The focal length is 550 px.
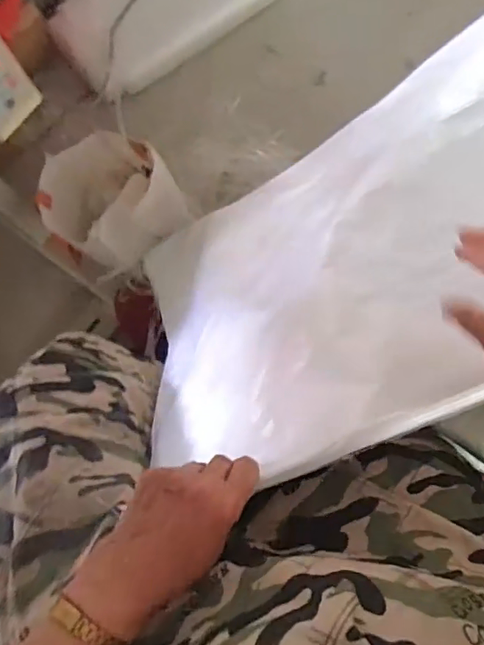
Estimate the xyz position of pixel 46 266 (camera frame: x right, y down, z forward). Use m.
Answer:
(-0.384, -0.108, 1.155)

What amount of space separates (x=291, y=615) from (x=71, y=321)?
3.181ft

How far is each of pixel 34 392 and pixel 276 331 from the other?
0.234 metres

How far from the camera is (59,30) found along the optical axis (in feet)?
3.461

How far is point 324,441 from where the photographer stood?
0.411 meters

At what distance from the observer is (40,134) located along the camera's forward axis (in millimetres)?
1095

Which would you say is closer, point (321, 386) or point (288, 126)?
point (321, 386)

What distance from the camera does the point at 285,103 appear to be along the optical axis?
1.103 m

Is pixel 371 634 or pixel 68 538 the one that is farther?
pixel 68 538

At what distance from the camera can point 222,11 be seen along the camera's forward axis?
1.120 meters

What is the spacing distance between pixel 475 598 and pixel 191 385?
0.333 m

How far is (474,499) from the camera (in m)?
0.425

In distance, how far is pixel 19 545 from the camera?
0.448 meters

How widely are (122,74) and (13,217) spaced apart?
37.0cm

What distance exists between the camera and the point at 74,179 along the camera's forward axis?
88.2cm

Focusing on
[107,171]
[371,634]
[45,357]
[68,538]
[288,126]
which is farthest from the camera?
[288,126]

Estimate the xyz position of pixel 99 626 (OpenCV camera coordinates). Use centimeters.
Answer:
(-8.6, 18.6, 33.5)

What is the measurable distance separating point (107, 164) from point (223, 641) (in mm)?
783

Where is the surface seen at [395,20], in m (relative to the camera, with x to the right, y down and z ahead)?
(0.333, -0.646, 1.184)

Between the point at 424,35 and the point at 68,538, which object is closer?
the point at 68,538

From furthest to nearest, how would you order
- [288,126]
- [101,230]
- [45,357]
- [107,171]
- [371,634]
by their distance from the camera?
[288,126] → [107,171] → [101,230] → [45,357] → [371,634]

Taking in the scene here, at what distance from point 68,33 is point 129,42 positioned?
10.4 centimetres

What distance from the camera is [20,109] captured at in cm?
51.8
